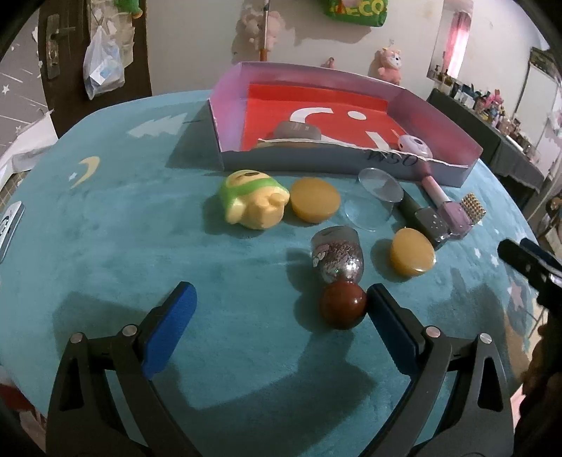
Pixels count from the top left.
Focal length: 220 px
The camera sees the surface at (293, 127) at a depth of 0.208 m.
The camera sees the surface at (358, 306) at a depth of 0.097 m.
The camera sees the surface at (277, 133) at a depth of 0.203 m.
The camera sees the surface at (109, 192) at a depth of 0.163 m.
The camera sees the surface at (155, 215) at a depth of 0.150 m.
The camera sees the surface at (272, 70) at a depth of 0.288 m.
